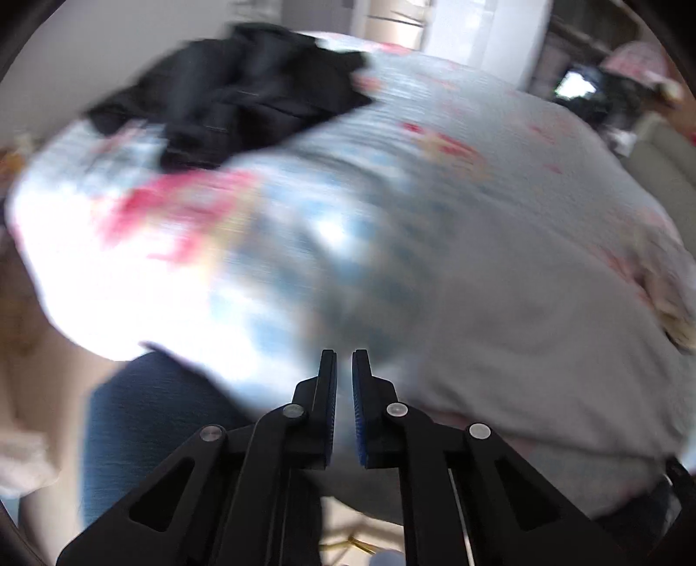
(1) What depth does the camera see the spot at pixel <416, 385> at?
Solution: 12.2 cm
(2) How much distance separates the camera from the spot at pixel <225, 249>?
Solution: 12.8 cm
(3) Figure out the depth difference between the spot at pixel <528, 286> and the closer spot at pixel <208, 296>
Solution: 5.4 cm
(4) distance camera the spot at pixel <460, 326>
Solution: 14.1 cm
